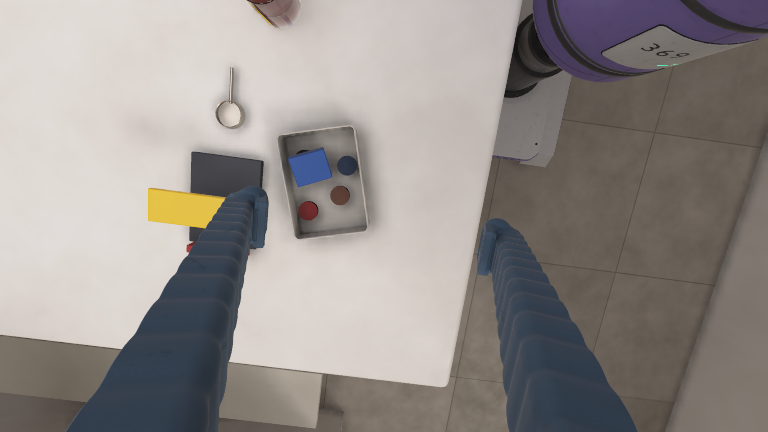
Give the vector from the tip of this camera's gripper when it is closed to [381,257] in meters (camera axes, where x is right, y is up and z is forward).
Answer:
(0.003, -0.067, 0.308)

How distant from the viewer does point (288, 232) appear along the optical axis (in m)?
0.601

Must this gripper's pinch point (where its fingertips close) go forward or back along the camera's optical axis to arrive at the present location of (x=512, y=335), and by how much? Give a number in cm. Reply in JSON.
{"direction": "back", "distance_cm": 17.6}

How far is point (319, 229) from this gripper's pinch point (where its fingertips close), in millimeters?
314

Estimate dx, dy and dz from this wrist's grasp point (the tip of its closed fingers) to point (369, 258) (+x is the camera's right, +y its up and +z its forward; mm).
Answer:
(-19, -68, 308)

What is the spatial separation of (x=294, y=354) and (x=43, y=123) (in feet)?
1.971

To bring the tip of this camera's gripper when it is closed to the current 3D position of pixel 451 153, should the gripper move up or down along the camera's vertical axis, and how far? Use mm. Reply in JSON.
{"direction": "up", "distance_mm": 120}

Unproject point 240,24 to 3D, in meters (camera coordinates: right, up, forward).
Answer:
(-0.234, 0.312, 0.536)

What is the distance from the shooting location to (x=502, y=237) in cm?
25.9

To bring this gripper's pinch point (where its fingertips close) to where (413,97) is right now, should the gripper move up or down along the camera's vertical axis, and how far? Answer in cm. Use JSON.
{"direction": "up", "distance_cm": 21.2}

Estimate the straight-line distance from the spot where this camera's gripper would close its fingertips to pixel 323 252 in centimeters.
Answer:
32.8

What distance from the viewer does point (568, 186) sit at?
1365 millimetres

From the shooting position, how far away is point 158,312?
0.307ft

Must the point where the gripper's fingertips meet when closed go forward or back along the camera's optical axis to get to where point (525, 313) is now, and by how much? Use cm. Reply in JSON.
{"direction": "back", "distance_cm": 17.4}

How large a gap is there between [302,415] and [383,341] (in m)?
0.930

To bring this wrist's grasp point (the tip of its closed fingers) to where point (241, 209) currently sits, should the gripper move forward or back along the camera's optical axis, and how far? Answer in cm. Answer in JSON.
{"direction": "back", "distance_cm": 7.5}

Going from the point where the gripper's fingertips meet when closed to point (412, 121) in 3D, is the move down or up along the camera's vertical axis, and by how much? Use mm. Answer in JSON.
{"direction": "up", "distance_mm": 173}

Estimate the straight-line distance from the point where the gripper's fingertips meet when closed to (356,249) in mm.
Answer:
312

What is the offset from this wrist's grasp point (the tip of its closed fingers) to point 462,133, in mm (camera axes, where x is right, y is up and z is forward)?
(144, 153, 266)

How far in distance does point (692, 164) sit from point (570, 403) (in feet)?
5.839
